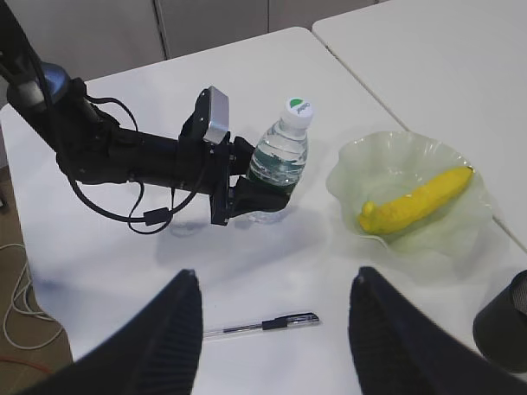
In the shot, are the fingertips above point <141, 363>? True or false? true
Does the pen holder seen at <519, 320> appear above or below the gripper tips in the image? below
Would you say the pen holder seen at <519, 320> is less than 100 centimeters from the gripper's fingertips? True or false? true
